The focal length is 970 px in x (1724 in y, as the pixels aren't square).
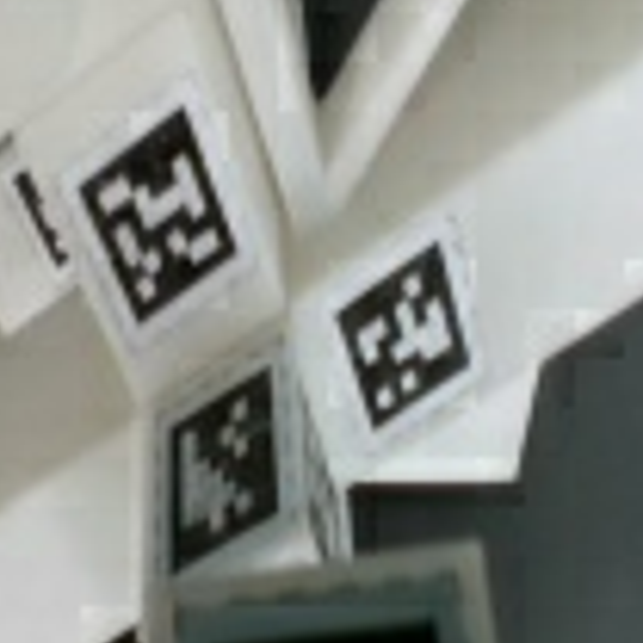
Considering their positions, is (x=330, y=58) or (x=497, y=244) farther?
(x=330, y=58)

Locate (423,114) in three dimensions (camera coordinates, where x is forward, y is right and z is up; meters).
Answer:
(0.173, 0.018, 0.020)

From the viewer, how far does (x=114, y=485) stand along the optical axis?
7.09 inches

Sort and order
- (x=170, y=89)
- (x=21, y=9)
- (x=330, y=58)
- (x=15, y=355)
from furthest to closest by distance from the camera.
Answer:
(x=330, y=58) → (x=15, y=355) → (x=170, y=89) → (x=21, y=9)

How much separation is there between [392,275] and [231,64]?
3.4 centimetres

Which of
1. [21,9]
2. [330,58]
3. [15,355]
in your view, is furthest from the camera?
[330,58]

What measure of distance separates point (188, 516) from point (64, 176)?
0.120 ft

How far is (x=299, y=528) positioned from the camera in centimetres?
15.1

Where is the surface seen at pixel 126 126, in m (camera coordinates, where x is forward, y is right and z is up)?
(0.153, -0.031, 0.017)

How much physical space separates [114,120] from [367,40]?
0.146 ft

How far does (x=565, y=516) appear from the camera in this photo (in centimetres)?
35.0

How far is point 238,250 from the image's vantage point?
164 mm

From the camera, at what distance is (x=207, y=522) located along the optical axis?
158mm

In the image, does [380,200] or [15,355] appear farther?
[15,355]

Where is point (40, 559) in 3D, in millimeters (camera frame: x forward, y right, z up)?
(186, -54, -26)

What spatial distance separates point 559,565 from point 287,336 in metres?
0.218

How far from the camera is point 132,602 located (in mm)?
191

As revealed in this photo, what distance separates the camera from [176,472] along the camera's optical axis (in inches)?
6.51

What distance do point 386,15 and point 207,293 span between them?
4.0 centimetres

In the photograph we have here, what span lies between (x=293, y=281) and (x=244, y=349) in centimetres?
1.1

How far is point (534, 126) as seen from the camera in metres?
0.163

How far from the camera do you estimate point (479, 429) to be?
28.9 centimetres

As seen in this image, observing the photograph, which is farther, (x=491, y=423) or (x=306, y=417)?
(x=491, y=423)
